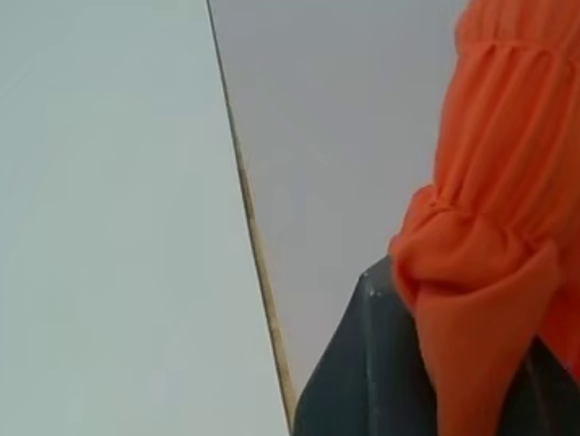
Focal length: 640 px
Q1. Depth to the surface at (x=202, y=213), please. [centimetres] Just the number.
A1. 39.3

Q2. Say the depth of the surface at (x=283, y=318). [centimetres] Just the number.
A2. 34.0

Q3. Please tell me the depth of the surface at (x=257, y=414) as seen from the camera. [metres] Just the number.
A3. 0.327

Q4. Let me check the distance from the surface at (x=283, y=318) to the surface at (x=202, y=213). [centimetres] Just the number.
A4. 9.0

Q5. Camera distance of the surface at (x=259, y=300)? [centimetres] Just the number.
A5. 35.2

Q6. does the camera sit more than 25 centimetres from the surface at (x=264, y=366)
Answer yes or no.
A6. Yes

